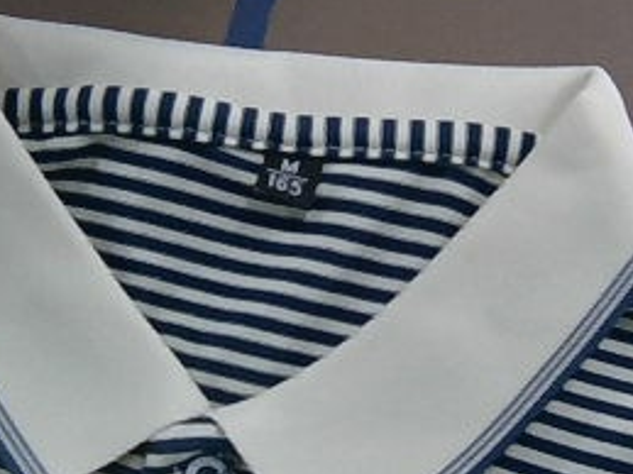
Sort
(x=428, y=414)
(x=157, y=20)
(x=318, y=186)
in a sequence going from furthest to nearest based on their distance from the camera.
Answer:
(x=157, y=20)
(x=318, y=186)
(x=428, y=414)

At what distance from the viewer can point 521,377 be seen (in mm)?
252

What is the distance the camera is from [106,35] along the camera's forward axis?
11.18 inches

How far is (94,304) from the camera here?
0.265 meters

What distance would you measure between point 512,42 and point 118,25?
0.101 m

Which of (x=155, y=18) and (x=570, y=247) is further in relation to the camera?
(x=155, y=18)

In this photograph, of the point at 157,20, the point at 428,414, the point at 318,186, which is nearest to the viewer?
the point at 428,414

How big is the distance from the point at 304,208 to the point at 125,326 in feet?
0.164

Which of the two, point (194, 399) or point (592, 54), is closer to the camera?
point (194, 399)

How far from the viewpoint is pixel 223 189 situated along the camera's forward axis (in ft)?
0.900

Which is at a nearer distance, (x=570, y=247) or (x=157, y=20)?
(x=570, y=247)

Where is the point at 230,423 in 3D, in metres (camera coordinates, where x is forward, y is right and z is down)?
(0.254, -0.019, 0.042)

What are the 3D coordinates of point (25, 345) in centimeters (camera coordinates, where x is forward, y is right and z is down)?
(26.3, -6.7, 2.5)

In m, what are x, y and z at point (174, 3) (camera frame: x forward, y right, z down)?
(0.300, -0.037, -0.060)

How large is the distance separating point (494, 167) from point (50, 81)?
4.31 inches

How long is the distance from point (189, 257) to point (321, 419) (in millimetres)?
52

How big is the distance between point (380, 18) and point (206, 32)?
0.045m

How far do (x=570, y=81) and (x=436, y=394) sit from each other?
83 millimetres

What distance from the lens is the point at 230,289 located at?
271mm

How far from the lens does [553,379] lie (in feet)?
0.821

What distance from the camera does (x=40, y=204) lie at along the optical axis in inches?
10.61

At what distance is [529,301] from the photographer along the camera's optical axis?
257mm

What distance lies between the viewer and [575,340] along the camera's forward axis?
25.2cm
